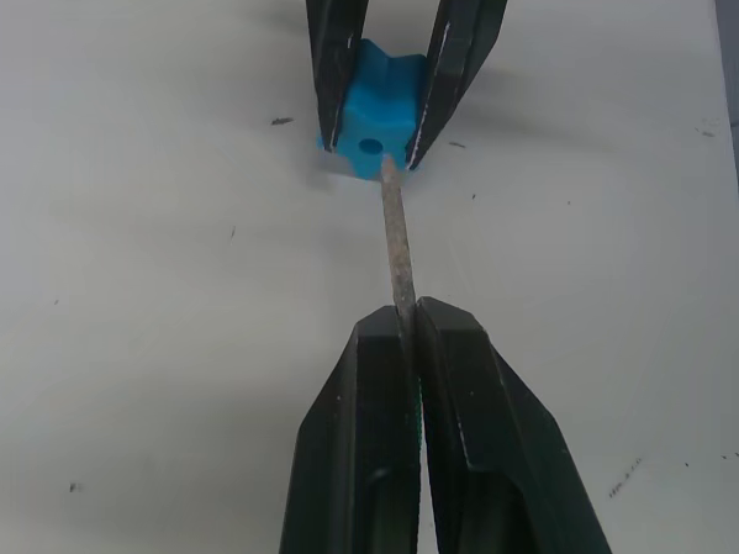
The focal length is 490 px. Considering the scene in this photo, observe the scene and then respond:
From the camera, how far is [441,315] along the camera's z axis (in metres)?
0.085

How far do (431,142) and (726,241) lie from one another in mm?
108

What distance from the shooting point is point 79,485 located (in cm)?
11.6

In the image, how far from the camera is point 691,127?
181mm

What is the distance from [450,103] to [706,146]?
0.112 m

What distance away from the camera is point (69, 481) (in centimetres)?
11.6

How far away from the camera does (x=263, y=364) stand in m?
0.130

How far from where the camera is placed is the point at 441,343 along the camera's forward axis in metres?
0.076

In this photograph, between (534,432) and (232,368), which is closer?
(534,432)

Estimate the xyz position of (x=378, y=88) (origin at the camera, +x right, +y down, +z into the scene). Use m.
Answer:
(0.002, -0.053, 0.137)

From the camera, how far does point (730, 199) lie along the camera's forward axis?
0.169 metres

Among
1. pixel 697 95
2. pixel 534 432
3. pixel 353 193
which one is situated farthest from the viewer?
pixel 697 95

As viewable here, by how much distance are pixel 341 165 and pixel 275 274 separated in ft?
0.143

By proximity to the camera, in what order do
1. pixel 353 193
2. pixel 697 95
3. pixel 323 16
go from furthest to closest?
pixel 697 95
pixel 353 193
pixel 323 16

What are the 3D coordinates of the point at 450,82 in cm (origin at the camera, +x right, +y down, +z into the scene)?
(2.2, -5.2, 12.9)

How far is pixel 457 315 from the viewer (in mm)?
85

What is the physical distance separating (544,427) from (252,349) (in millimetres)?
87

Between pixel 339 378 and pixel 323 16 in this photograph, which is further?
pixel 323 16

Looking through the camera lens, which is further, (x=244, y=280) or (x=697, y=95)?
(x=697, y=95)

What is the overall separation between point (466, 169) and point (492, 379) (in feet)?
0.351

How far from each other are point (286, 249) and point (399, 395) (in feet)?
0.289

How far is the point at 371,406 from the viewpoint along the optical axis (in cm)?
6.4

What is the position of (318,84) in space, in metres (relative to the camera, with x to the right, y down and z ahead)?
(-0.014, -0.052, 0.130)
